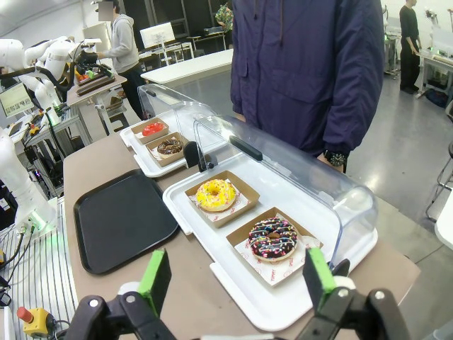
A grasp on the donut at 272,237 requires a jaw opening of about 0.09 m.
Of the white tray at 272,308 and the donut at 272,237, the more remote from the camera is the donut.
